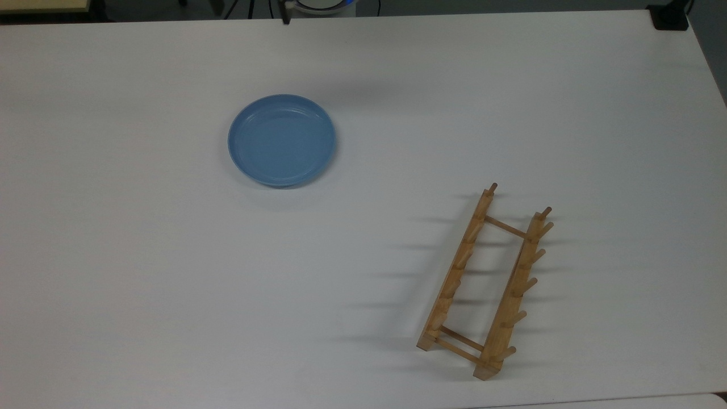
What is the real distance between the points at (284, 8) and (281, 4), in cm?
0.8
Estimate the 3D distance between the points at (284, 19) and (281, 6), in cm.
2.2
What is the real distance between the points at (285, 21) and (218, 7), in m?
0.09
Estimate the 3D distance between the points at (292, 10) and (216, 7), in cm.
10.0
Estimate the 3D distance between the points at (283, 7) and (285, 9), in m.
0.007
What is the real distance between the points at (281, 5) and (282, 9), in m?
0.006
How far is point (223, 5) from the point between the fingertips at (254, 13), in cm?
4.4
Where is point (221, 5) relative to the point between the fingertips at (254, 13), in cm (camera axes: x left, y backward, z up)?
4.2, -0.1, 1.1
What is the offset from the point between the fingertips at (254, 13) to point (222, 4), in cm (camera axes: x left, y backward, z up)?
4.2, -0.3, 1.3
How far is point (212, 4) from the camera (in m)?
0.64
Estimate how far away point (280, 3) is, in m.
0.62
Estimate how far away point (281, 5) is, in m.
0.62
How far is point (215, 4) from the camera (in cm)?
64.4
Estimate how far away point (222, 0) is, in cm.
66.0
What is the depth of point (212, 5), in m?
0.65
